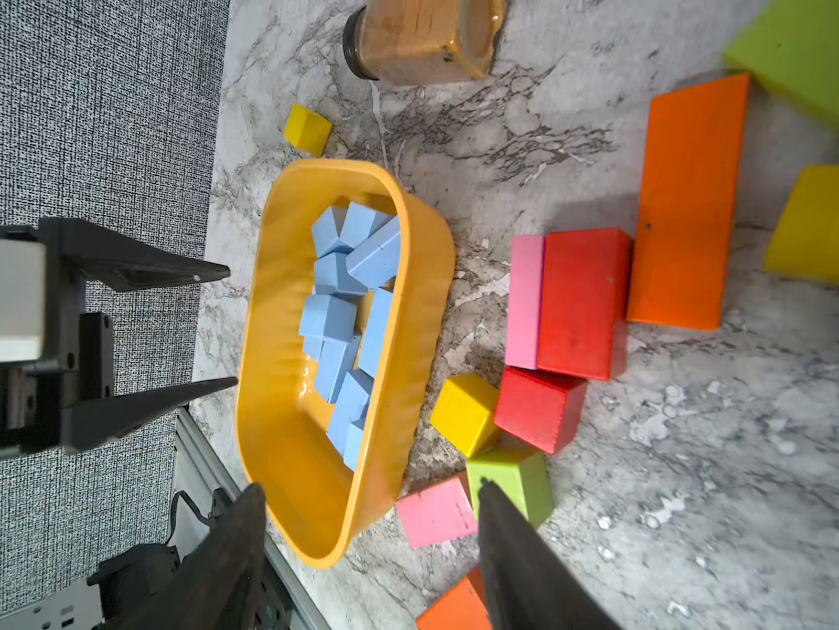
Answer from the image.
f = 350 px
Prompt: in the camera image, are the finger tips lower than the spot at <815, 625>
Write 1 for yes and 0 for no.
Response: 0

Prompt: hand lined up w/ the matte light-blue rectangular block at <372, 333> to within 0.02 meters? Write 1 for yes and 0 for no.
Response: 0

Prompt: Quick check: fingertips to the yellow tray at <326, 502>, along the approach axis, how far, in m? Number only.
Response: 0.122

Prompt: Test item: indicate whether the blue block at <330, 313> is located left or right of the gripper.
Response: left

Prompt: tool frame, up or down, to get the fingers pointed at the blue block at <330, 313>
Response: down

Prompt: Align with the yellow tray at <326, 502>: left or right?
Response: left

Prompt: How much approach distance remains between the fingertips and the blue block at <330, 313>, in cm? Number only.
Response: 18.5

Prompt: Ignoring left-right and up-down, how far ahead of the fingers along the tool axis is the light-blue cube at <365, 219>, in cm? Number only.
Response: 18.8

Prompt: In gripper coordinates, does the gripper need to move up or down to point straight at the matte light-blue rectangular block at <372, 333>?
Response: down

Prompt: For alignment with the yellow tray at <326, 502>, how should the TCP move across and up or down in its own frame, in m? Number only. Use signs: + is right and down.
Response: [-0.037, 0.166]

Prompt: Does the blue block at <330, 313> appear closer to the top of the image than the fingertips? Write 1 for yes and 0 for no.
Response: 1

